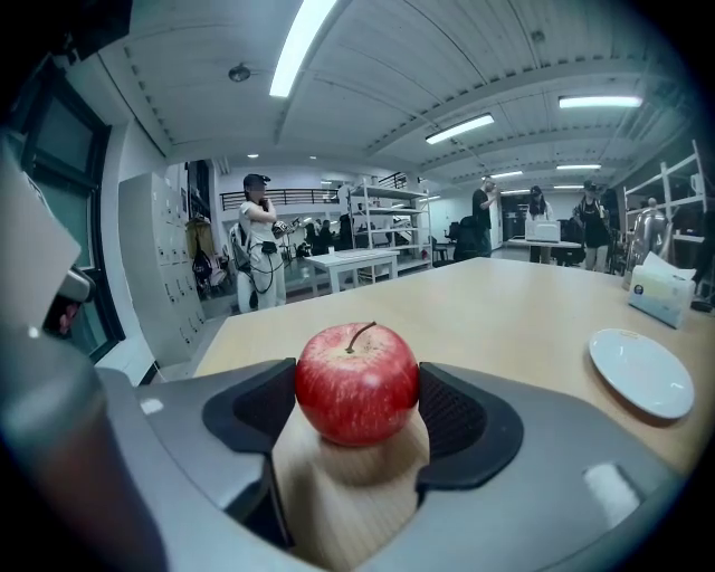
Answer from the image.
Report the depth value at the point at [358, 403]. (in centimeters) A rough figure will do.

Approx. 7 cm

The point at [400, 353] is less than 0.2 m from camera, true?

Yes

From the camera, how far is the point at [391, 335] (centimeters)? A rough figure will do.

Approx. 10 cm

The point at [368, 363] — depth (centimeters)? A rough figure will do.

Approx. 8 cm

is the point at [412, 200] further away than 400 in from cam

No

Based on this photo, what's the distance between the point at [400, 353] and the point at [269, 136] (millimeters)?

Approx. 3536 mm

